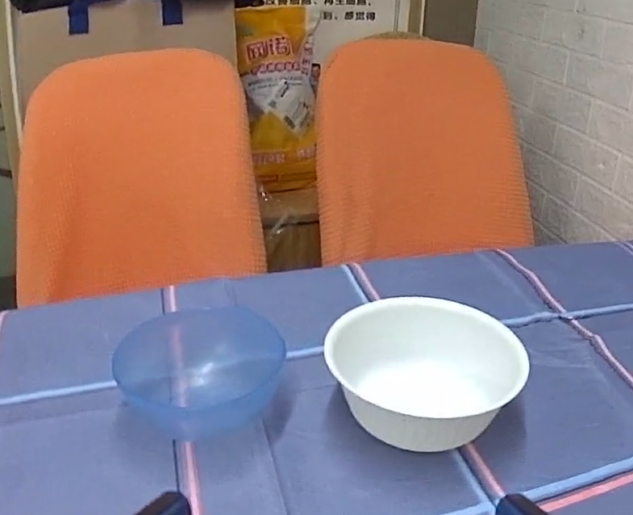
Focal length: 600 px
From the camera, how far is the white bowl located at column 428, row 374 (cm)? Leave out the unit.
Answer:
37.3
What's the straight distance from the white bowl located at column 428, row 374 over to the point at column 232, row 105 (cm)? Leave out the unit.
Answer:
58.7
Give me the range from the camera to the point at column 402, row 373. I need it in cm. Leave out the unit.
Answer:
37.2
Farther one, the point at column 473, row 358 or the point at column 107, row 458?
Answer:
point at column 473, row 358
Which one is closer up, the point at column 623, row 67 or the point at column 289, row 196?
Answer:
point at column 623, row 67
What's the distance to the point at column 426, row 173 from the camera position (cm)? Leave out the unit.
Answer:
96.9
